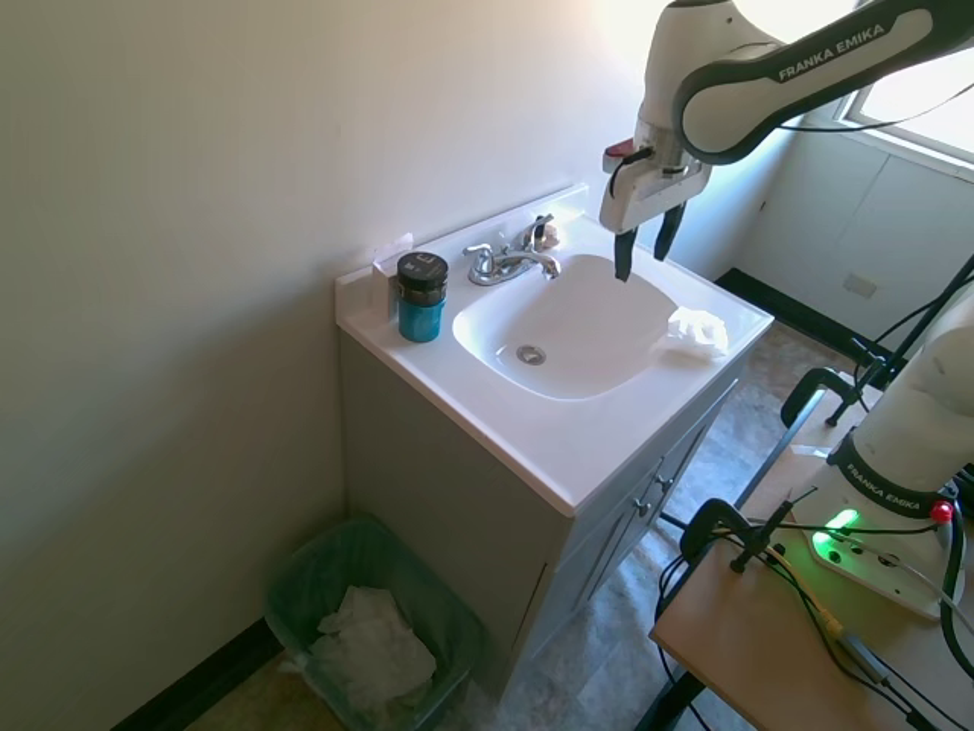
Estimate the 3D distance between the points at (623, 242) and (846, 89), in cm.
32.3
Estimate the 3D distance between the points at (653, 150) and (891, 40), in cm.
26.8
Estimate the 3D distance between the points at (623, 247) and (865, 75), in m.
0.345
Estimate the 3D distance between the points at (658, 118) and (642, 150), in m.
0.043
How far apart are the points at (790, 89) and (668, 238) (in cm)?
33.3
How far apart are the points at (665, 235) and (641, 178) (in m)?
0.165
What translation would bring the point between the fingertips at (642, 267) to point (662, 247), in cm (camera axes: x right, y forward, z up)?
3.1, 0.5, 3.0
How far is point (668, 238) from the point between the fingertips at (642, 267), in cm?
5.5
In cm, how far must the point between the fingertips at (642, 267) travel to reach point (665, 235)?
5.6
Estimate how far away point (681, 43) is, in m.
0.651
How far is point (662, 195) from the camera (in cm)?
78.5
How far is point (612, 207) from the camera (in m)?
0.749
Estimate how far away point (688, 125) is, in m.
0.608
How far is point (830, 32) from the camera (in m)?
0.518
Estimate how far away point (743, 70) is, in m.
0.564
